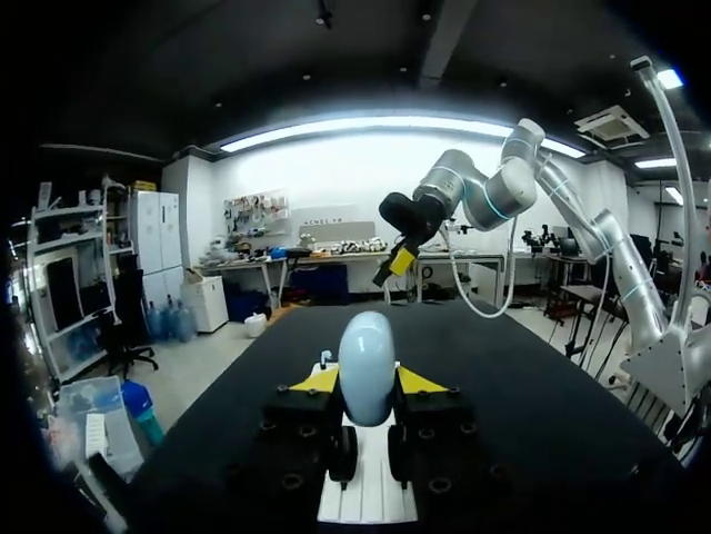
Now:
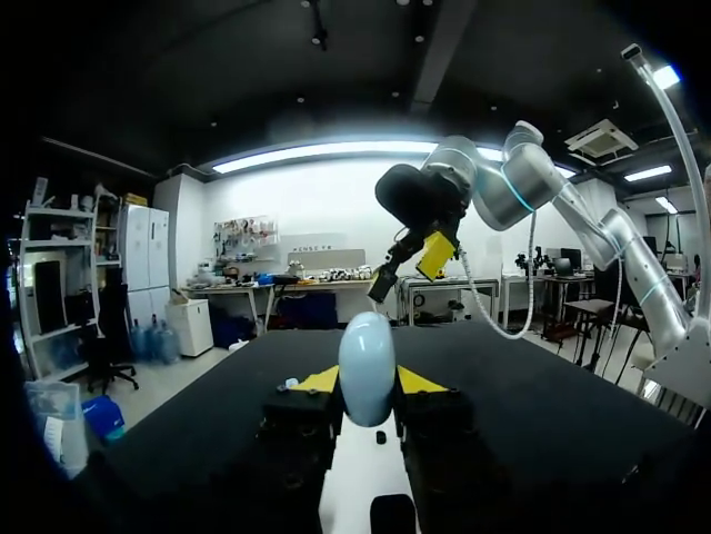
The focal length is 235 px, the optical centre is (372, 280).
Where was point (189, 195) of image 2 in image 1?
[197, 175]
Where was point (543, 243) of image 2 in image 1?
[549, 221]
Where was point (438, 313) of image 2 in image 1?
[445, 284]
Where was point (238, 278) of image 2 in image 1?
[250, 253]
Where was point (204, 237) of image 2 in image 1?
[215, 215]
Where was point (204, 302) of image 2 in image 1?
[218, 278]
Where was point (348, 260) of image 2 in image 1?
[358, 232]
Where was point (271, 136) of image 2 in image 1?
[278, 114]
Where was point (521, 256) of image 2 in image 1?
[528, 232]
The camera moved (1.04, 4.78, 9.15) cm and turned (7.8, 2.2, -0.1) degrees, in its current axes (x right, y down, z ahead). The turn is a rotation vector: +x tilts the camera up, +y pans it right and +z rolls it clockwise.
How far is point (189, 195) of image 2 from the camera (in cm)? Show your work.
Match in image 1: (197, 175)
Lens distortion: too large to triangulate
Depth ~ 267.0 cm
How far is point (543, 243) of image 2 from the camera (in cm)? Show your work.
Match in image 1: (549, 221)
Lens distortion: too large to triangulate
Depth ~ 304.9 cm
